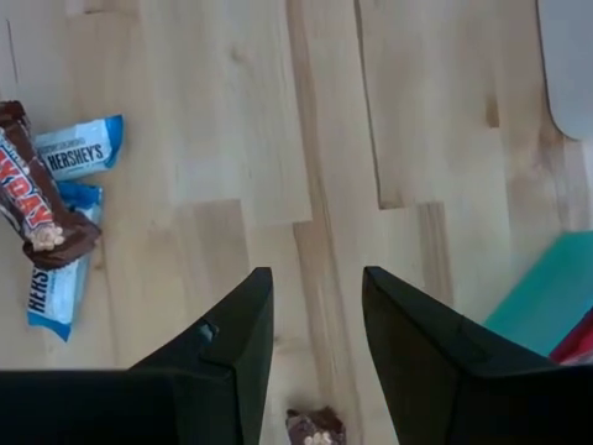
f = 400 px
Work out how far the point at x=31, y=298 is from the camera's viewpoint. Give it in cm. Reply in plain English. About 23.4 centimetres.
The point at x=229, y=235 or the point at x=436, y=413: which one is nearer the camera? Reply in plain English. The point at x=436, y=413, I think.
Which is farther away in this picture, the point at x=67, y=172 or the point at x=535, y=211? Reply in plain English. the point at x=535, y=211
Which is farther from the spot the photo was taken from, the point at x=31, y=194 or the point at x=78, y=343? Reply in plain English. Looks like the point at x=78, y=343.
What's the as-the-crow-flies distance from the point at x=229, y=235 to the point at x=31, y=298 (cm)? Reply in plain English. Somewhere around 12.2 centimetres.
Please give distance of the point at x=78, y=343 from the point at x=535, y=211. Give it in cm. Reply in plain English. Just about 31.1 centimetres.
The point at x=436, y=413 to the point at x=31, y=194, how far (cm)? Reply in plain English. ~22.1 centimetres
